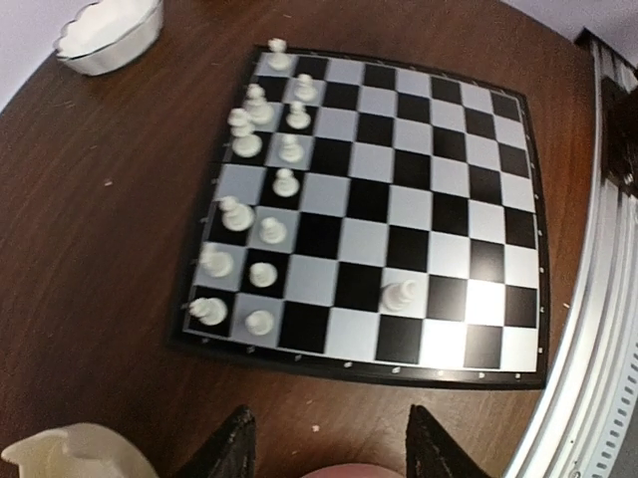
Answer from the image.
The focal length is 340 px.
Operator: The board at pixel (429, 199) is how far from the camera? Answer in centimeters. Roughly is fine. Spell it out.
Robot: Twenty-four centimetres
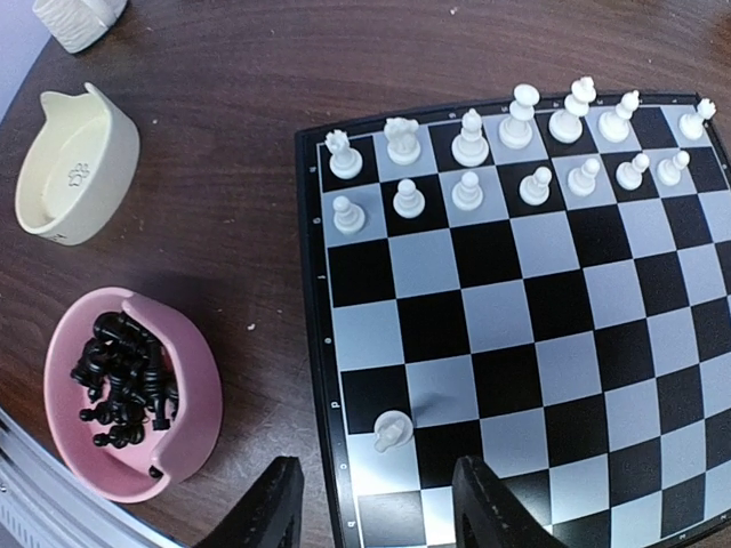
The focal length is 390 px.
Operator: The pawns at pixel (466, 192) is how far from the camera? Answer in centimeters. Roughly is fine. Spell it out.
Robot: Eighteen centimetres
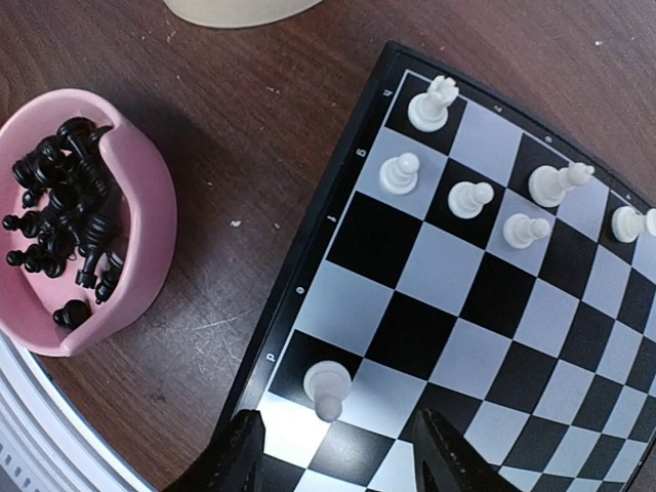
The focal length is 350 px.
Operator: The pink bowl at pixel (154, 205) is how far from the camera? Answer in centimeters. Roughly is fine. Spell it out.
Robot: Thirteen centimetres
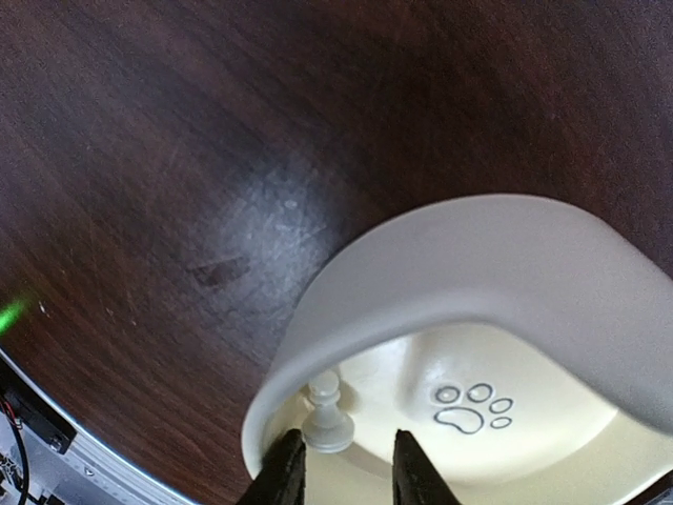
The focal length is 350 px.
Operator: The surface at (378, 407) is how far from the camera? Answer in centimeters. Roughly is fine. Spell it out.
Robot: Ten centimetres
